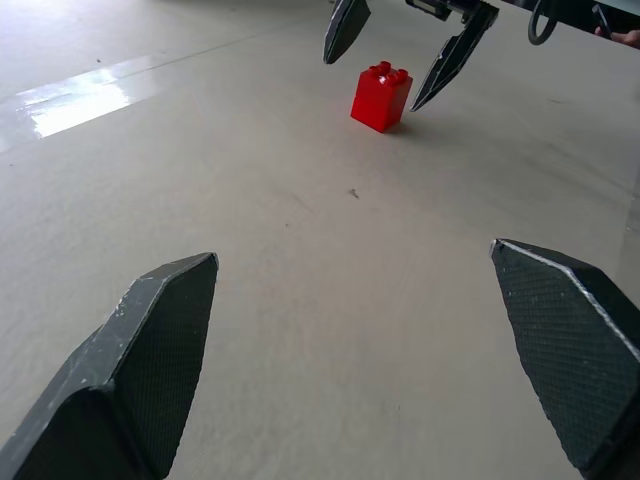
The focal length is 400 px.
What's the range from the camera to the red cube at (380, 97) (mm)? Roughly is fine. Number only.
293
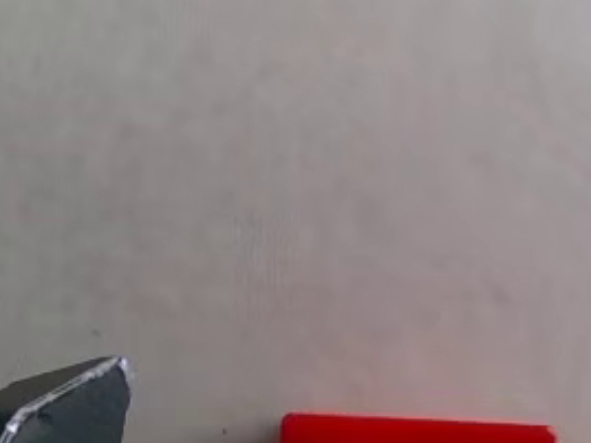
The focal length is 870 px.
What's the range from the camera to the spot at pixel (589, 206) (mm)? Roughly is fine. Number only.
132
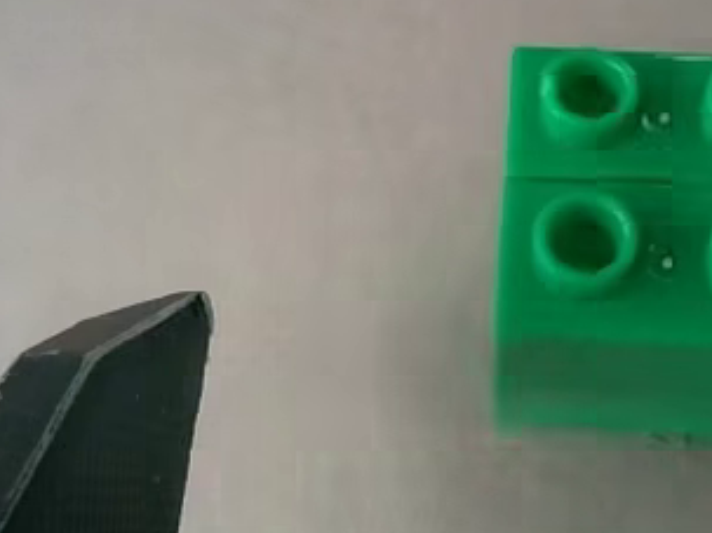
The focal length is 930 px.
What's the range from the camera to the spot at pixel (233, 99) (mm)? Roughly is fine. Number only.
132
